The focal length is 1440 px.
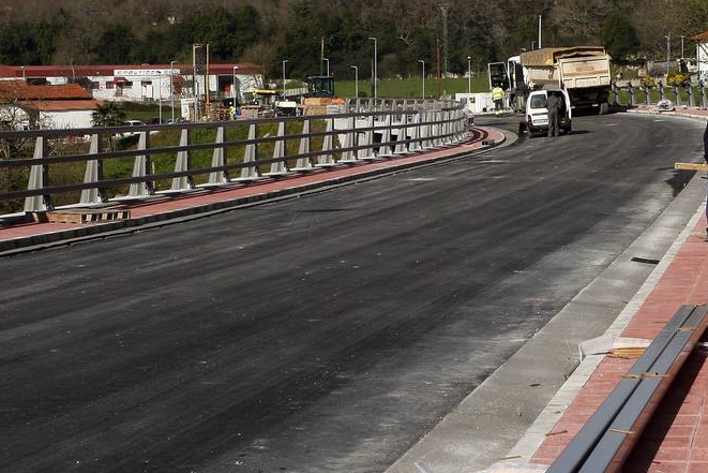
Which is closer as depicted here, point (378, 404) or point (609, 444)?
point (609, 444)

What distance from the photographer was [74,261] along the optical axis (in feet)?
50.8

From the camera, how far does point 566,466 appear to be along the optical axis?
19.9 feet

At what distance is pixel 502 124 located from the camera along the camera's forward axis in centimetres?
7233

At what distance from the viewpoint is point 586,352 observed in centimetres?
953

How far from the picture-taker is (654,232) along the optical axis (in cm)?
1850

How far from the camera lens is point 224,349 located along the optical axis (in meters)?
10.1

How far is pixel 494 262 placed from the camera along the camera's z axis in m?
15.1

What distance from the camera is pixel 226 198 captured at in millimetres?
23283

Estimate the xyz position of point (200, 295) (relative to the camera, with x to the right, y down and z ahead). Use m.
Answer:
(-1.33, 0.51, 12.67)

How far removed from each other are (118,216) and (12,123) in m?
53.5

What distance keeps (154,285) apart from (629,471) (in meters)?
7.50

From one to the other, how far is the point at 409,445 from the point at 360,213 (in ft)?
44.9

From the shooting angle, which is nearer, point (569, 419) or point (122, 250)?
point (569, 419)

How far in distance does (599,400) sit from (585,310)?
404cm

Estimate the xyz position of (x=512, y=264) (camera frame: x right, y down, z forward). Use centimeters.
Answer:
(166, 29, 1500)

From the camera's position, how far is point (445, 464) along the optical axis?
7187mm

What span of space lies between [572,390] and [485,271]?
612 cm

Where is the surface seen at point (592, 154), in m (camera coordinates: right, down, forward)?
(6.44, -2.19, 38.55)

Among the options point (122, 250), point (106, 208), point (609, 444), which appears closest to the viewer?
point (609, 444)

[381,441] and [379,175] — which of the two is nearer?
[381,441]

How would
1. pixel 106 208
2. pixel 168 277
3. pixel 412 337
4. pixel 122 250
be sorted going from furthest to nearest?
1. pixel 106 208
2. pixel 122 250
3. pixel 168 277
4. pixel 412 337

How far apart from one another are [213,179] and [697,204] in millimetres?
9221
